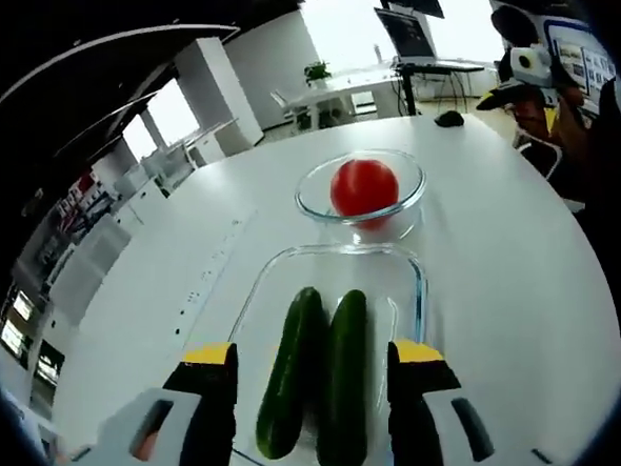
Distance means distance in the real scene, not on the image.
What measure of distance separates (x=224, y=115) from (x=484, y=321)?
422.6 centimetres

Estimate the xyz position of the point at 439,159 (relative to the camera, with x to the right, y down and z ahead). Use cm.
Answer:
(24.7, -14.3, 36.1)

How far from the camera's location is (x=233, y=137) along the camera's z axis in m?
3.513

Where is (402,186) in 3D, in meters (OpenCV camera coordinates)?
(0.123, -0.062, 0.276)

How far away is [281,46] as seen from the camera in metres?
3.240

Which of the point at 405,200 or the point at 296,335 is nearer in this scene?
the point at 296,335

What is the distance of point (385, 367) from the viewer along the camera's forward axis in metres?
0.157

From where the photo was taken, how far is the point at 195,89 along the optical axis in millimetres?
3047

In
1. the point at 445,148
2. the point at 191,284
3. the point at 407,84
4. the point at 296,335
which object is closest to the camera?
the point at 296,335

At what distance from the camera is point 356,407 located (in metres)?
0.113

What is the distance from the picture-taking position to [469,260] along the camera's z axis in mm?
199

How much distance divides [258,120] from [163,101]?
2594mm

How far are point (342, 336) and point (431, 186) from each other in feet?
0.895

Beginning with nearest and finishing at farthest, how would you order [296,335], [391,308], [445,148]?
[296,335], [391,308], [445,148]

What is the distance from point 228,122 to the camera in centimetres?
303.2

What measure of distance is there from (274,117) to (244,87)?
0.994 m

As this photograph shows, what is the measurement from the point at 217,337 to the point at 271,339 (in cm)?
7.8

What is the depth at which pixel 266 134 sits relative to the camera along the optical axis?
14.151 feet

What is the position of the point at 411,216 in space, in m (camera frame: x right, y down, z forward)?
(0.136, -0.023, 0.280)

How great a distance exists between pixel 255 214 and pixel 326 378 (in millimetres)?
340

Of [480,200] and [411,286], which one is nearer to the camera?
[411,286]

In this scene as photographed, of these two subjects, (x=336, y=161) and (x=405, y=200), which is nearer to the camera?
(x=405, y=200)

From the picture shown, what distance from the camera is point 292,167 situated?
0.535 m
